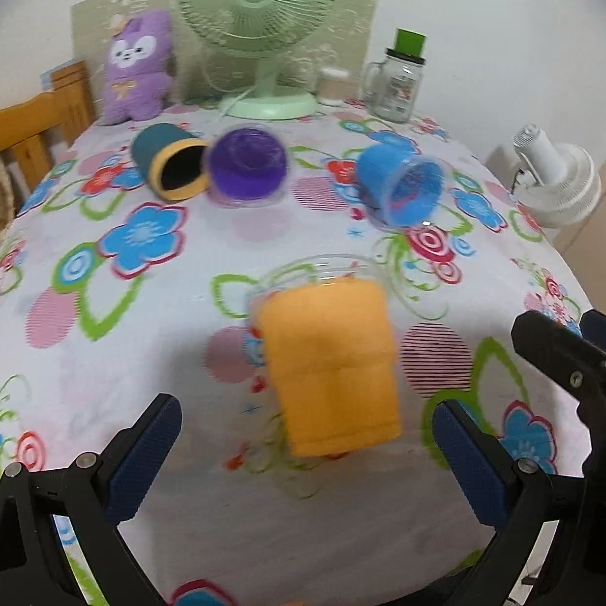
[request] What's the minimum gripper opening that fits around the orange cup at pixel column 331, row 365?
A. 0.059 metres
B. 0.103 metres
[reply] A
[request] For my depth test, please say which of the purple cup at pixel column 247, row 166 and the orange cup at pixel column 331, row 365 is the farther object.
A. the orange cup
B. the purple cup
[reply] B
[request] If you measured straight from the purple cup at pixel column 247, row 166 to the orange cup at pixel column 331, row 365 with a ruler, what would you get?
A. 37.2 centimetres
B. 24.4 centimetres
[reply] B
